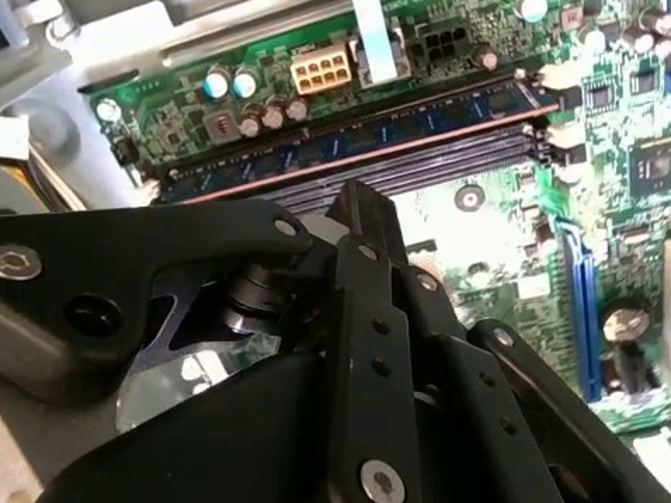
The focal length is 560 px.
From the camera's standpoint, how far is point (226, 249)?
9.8cm

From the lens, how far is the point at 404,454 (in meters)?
0.068

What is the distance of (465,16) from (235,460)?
163mm

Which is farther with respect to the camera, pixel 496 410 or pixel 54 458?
pixel 496 410

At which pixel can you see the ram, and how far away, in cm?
(355, 139), 17.9 cm

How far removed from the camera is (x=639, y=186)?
214mm

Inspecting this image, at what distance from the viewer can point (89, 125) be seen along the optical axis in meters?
0.215

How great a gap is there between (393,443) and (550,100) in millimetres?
128

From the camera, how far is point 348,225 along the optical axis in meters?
0.136

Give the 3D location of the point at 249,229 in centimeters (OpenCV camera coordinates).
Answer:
(-1.6, -0.4, 10.6)

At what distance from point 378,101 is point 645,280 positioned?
0.473 ft

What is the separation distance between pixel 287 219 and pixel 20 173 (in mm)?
149

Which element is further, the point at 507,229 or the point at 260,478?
the point at 507,229

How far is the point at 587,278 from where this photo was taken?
0.749ft

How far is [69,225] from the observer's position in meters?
0.081

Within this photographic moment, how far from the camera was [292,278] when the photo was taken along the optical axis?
0.361 ft

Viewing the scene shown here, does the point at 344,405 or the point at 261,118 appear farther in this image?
the point at 261,118

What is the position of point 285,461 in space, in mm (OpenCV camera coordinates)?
(-6, 26, 69)
